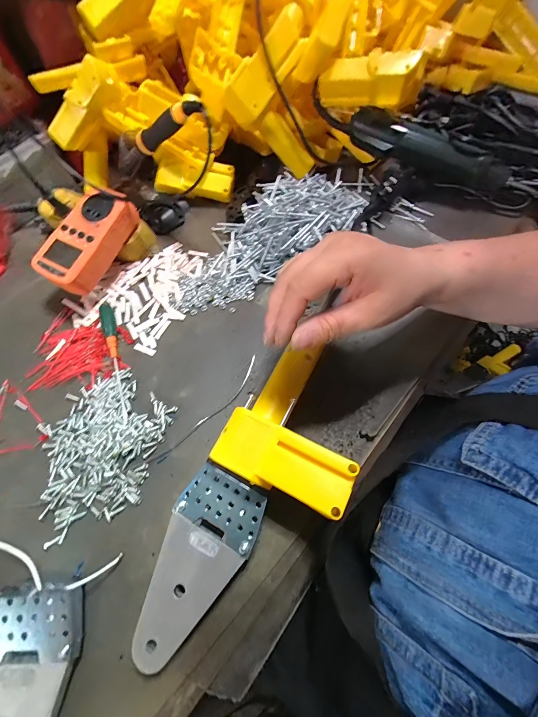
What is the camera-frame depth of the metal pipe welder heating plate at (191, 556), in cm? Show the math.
Opposite edges: (238, 478), (140, 673)
Real size parallel to the image plane ≈ 17.2 cm
Size in the image = √((238 - 140)² + (673 - 478)²) = 218 px
Focal length ≈ 300 px
Distance = focal length × real size / size in the image = 300 × 17.2 / 218 = 23.7 cm
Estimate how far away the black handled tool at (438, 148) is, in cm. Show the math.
Opposite edges: (349, 121), (504, 184)
Real size parallel to the image plane ≈ 22.5 cm
Size in the image = √((504 - 349)² + (184 - 121)²) = 167 px
Distance = focal length × real size / size in the image = 300 × 22.5 / 167 = 40.4 cm
